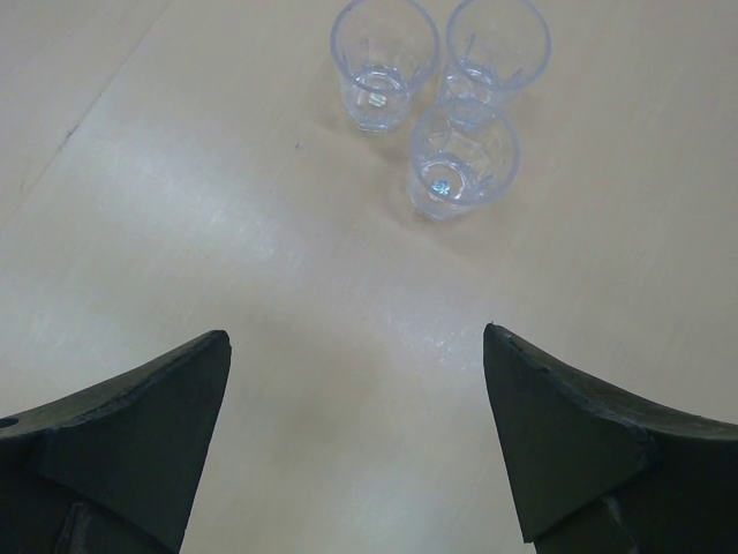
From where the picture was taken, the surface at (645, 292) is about 32.9 cm away.
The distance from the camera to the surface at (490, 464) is 30.5 cm.
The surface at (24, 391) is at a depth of 28.9 cm.
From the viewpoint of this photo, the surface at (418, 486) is 30.0 cm away.
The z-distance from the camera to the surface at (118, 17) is 32.4 cm.
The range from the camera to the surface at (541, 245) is 32.7 cm.
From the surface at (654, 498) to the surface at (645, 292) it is 31.4 cm.
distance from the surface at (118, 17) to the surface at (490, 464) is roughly 40.9 cm
